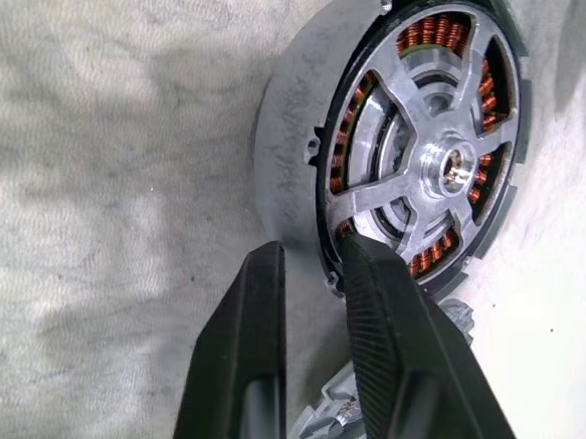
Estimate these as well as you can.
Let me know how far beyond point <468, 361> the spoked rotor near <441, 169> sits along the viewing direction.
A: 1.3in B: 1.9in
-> B
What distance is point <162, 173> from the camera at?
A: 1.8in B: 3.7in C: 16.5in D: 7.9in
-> B
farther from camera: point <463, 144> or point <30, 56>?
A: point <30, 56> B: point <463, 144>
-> B
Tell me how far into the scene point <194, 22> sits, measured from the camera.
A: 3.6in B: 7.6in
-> A
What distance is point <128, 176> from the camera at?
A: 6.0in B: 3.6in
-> B
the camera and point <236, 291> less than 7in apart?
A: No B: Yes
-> B
